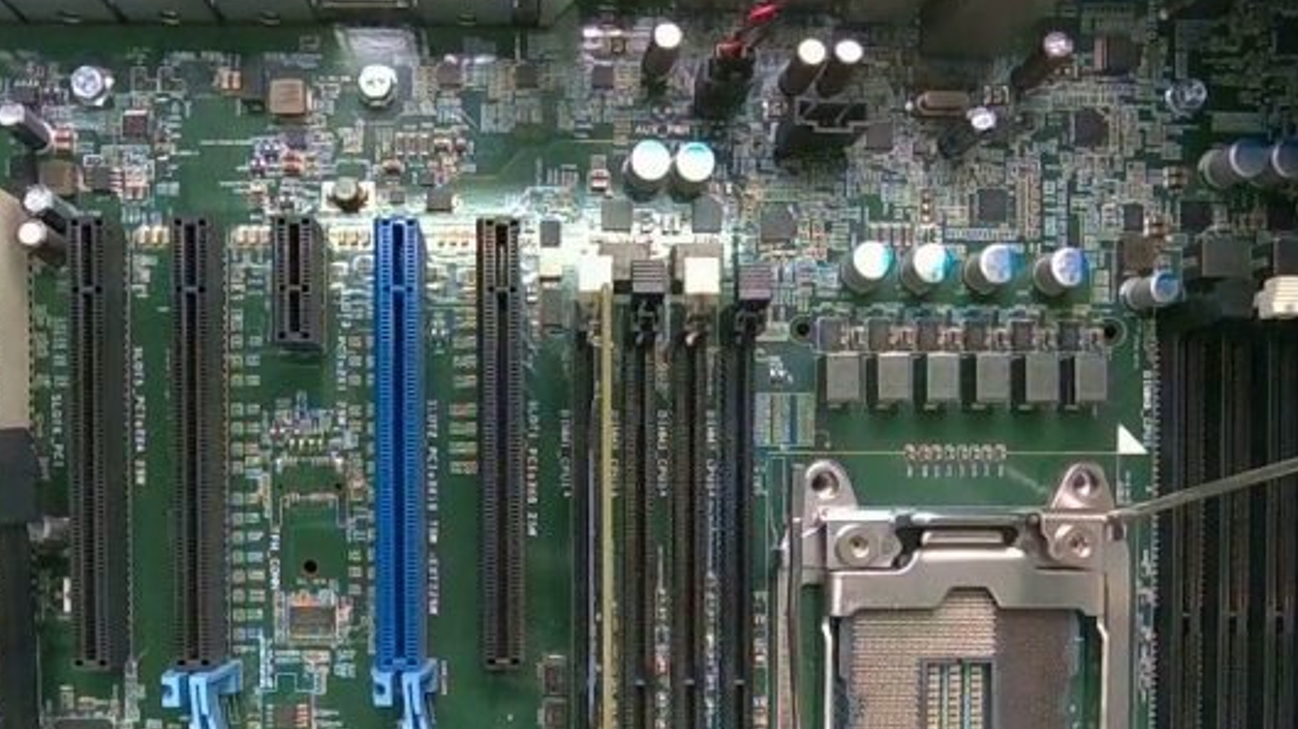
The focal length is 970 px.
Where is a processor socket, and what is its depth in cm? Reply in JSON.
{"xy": [972, 676], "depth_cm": 20.4}
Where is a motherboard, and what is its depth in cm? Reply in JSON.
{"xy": [531, 423], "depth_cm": 20.3}
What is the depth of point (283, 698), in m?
0.202
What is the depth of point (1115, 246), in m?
0.205
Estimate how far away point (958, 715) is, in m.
0.204
